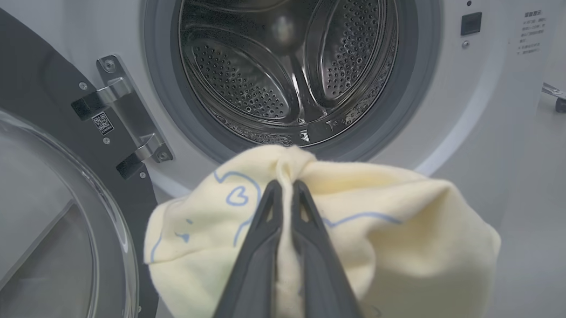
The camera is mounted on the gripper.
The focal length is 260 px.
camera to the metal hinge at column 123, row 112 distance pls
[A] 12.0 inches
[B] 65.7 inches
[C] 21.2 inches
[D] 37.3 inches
A
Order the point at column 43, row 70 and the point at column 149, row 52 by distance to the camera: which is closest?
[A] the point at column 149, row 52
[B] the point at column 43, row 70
B
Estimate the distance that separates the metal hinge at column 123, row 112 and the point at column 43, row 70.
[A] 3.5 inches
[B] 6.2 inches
A
